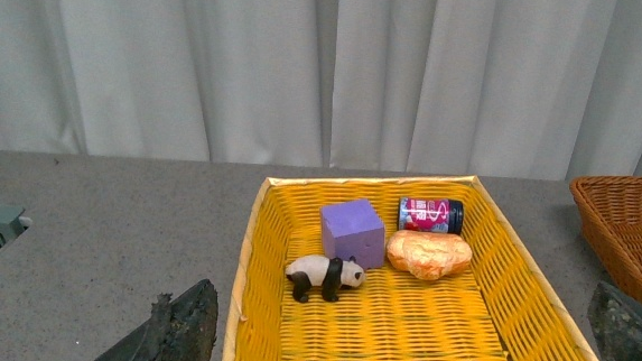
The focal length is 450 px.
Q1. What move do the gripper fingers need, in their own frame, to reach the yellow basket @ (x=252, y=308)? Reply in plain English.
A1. For the tool tip to get to the yellow basket @ (x=252, y=308), move it 102 millimeters to the left, 201 millimeters down and 220 millimeters forward.

